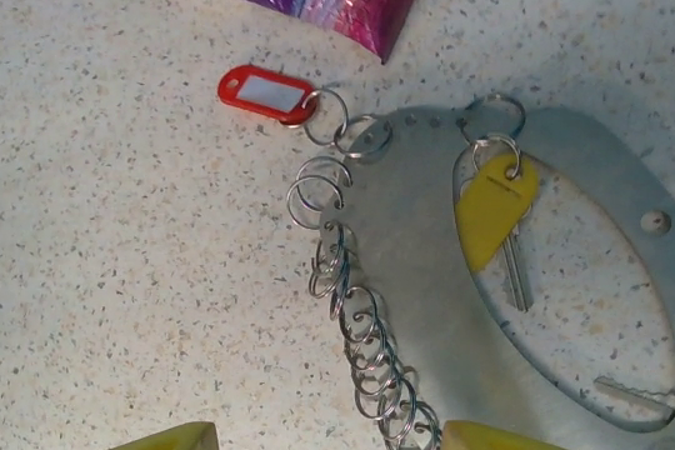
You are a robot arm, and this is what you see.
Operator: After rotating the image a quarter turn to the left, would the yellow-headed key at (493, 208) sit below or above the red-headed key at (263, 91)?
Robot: above
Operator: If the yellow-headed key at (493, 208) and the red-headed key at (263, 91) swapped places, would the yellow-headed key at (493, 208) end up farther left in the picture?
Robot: yes
